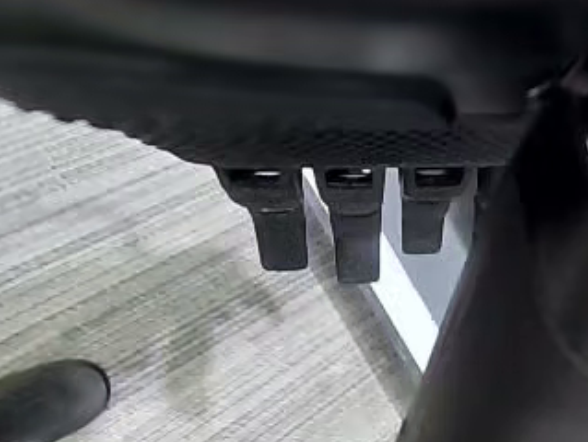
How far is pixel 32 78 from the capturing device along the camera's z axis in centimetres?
7.0

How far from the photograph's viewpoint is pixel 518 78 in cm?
6.2

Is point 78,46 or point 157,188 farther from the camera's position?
point 157,188

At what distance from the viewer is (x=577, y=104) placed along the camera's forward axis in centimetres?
6.2

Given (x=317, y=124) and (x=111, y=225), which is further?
(x=111, y=225)

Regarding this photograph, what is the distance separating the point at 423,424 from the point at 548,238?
1.77 inches

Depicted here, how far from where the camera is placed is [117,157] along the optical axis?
64.8 centimetres

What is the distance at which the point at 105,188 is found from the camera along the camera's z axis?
64.3 cm

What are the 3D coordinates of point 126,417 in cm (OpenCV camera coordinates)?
(-16.4, 20.0, 62.7)

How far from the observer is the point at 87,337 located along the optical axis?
62.7 cm

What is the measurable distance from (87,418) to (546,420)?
600 mm

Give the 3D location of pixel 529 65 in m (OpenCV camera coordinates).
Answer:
(0.027, -0.018, 0.060)

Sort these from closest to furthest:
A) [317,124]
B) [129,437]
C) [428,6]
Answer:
[428,6] → [317,124] → [129,437]

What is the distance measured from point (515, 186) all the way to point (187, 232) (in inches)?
23.56

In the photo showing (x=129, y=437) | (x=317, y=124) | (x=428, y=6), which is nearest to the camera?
(x=428, y=6)

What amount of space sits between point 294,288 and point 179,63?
614 millimetres

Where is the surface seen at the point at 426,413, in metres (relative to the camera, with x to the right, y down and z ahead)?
(0.022, 0.033, 0.092)

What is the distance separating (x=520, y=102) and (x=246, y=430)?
0.636 metres

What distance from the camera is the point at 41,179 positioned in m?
0.637

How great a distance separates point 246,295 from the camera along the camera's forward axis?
0.659m

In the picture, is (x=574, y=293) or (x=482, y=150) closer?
(x=574, y=293)

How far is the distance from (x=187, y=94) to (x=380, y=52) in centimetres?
2.4

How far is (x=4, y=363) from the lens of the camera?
61.5 cm
